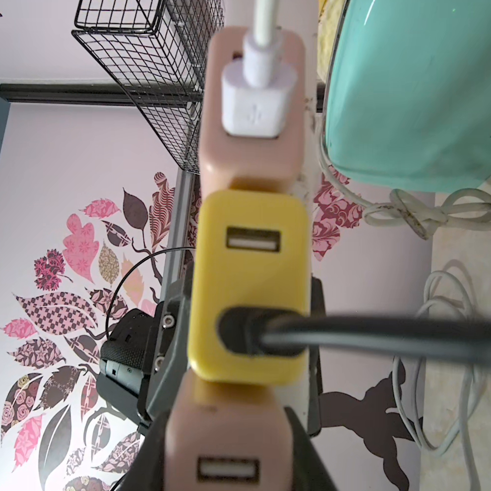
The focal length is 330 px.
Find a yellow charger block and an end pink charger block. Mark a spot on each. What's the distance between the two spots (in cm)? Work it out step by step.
Yellow charger block: pixel (249, 283), depth: about 7.0 cm
End pink charger block: pixel (227, 446), depth: about 6.5 cm
Gap across the image: about 3.0 cm
Depth gap = 7.0 - 6.5 = 0.5 cm
Straight-line distance = sqrt(gap across the image^2 + depth gap^2) = sqrt(3.0^2 + 0.5^2) = 3.0 cm
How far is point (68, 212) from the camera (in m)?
0.731
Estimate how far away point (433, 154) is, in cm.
29.6
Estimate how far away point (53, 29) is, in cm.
58.4
